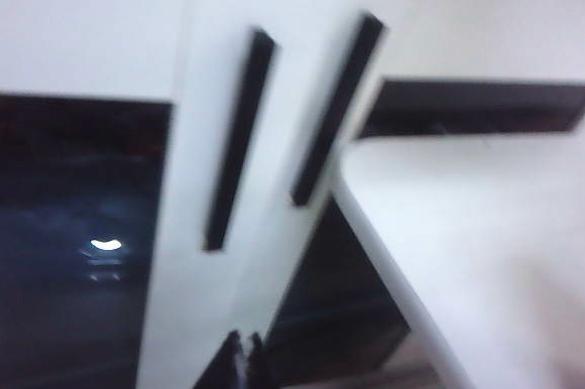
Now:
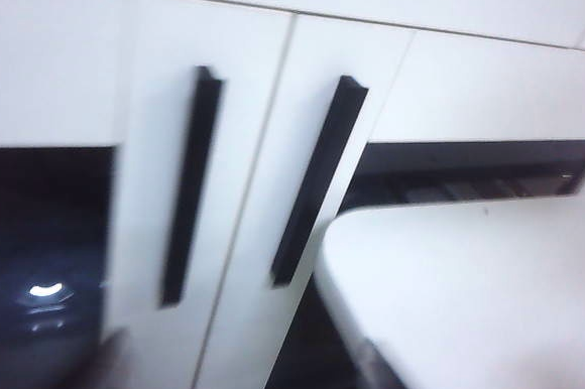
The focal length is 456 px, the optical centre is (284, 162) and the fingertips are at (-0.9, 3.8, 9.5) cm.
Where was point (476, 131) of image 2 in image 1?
[480, 69]
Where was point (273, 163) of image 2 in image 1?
[300, 97]
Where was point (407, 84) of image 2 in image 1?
[421, 23]
